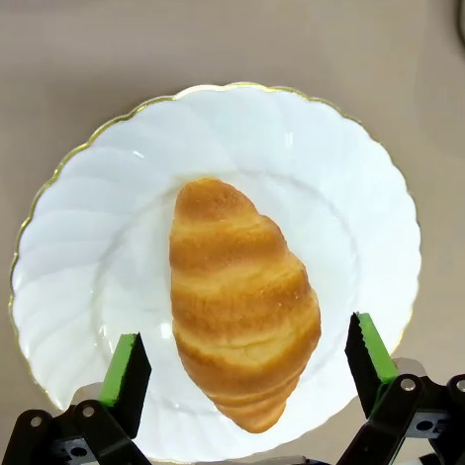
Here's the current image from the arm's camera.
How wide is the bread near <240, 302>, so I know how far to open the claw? Around 7 centimetres across.
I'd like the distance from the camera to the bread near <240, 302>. The depth is 14 centimetres.
